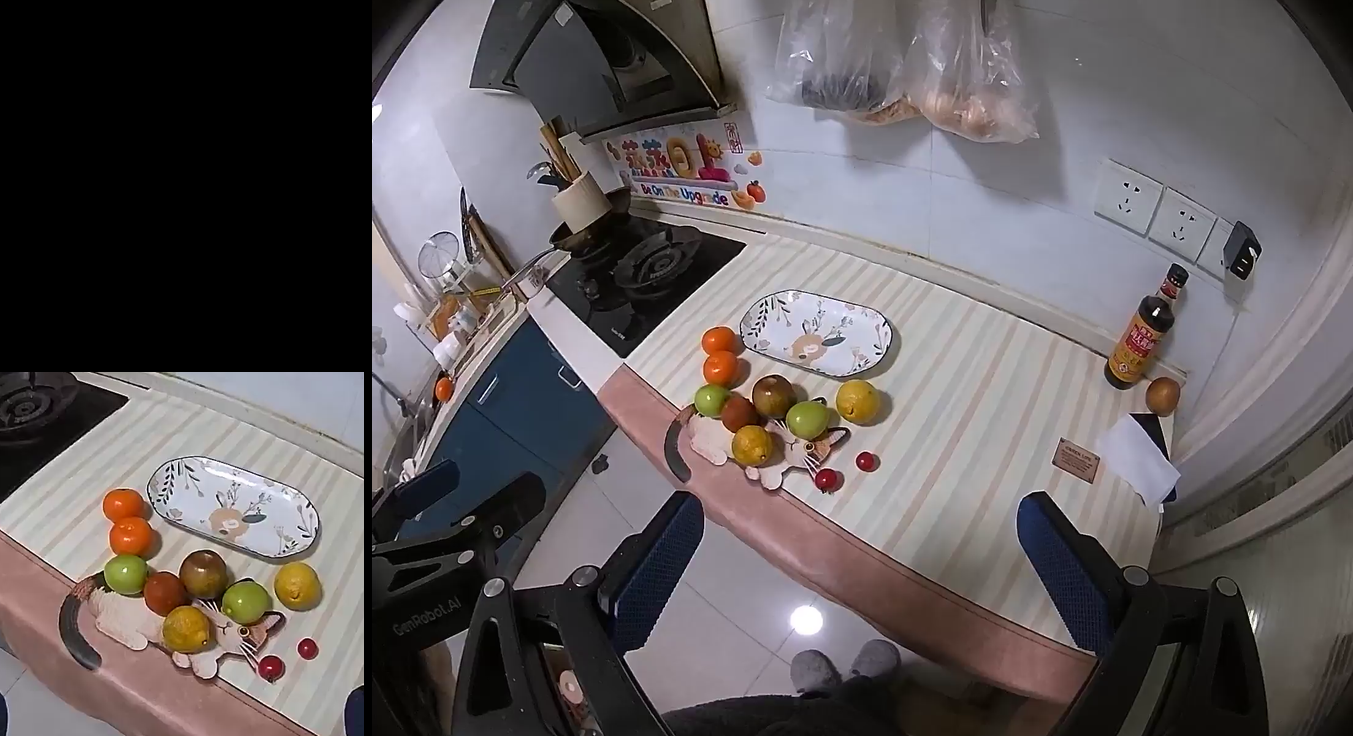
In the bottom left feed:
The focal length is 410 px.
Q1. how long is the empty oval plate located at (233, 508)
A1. About 29 centimeters

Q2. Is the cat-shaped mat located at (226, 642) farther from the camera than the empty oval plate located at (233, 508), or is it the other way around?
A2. The empty oval plate

